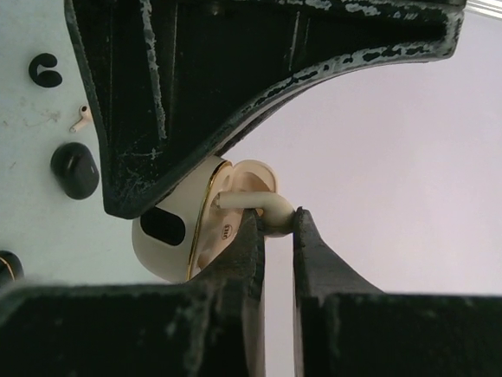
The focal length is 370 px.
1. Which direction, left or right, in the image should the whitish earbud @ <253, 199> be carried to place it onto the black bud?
left
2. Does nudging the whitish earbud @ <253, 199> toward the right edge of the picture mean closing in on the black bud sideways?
no
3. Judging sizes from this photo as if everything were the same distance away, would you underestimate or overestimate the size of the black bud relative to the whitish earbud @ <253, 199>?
underestimate
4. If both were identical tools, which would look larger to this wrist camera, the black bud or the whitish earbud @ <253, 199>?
the whitish earbud
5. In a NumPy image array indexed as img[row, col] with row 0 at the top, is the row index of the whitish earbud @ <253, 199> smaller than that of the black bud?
no
